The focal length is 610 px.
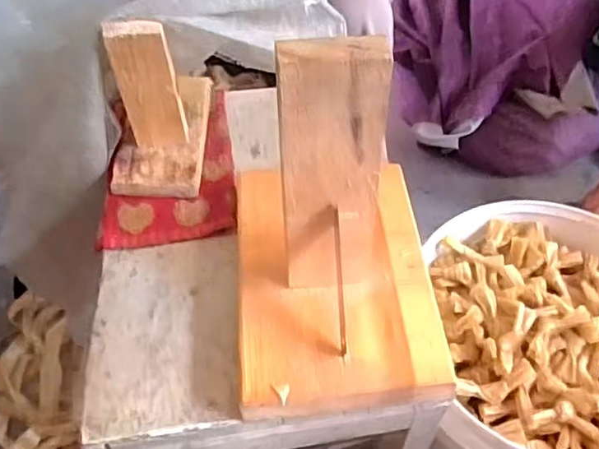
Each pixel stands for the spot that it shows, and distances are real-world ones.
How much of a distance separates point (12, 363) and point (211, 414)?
0.623 m

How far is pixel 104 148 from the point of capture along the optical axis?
0.535 m

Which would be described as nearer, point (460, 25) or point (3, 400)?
point (3, 400)

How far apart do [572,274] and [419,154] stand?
0.589 meters

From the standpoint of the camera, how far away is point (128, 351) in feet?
1.440

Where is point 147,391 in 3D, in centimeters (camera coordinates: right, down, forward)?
(-10.2, 11.2, 41.9)

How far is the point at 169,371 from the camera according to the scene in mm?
428

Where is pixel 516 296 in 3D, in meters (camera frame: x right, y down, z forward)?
(0.216, 0.072, 0.598)

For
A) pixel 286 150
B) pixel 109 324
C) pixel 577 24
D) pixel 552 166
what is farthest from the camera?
pixel 552 166

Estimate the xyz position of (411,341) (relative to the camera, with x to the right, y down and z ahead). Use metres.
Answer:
(0.076, 0.080, 0.412)

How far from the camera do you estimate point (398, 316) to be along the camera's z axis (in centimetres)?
42.4

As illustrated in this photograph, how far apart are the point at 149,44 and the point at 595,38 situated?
2.719 ft

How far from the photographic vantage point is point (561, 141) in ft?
3.500

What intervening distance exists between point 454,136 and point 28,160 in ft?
2.386

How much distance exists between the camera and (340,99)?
1.047 feet

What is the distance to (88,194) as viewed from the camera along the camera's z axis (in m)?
0.540

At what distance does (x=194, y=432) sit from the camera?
405 millimetres

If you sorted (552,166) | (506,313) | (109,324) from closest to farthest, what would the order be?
(109,324), (506,313), (552,166)

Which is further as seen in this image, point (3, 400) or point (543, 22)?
point (543, 22)

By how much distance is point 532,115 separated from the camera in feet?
3.403

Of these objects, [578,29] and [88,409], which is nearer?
[88,409]

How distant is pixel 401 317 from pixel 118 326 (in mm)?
205

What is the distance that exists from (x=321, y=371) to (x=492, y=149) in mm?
836
